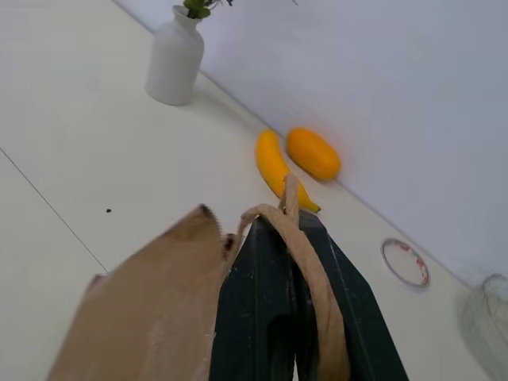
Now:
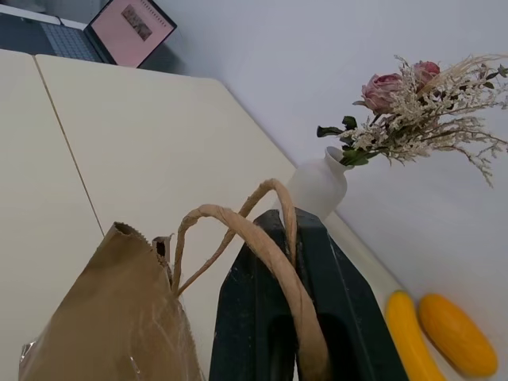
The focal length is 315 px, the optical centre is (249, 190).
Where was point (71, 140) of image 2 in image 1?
out of view
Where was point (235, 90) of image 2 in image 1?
out of view
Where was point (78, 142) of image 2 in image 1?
out of view
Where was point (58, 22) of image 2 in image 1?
out of view
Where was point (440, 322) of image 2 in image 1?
[297, 143]
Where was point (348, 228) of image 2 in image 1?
[227, 95]
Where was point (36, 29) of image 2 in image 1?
out of view
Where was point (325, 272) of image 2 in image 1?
on the gripper
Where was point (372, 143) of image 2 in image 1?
out of view
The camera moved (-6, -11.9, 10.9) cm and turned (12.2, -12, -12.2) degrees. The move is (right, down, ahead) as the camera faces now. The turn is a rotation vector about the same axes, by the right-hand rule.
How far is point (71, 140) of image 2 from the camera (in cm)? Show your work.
In image 1: out of view, so can't triangulate
Estimated depth: about 40.0 cm
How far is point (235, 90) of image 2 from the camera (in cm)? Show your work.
In image 1: out of view, so can't triangulate
Estimated depth: about 78.4 cm
